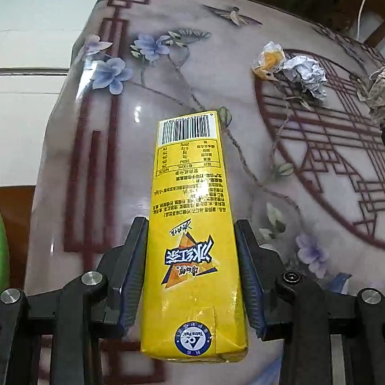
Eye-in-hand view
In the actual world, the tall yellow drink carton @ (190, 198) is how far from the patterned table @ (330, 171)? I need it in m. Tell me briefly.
About 0.283 m, straight-line.
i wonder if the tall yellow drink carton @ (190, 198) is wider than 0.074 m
No
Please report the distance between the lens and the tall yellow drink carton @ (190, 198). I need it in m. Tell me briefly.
Roughly 0.118 m from the viewpoint.
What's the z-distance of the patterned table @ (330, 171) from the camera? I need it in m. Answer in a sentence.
That's 0.332 m.
